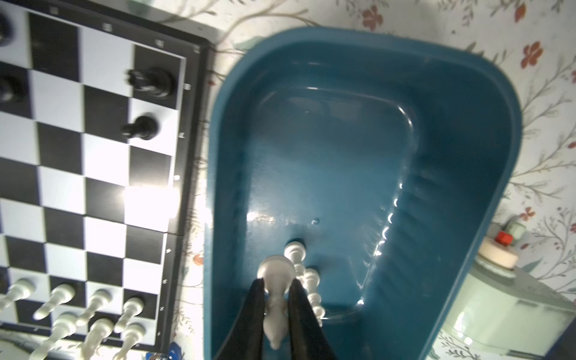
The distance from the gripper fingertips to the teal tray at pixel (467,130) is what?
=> ~143 mm
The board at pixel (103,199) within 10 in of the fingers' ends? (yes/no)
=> yes
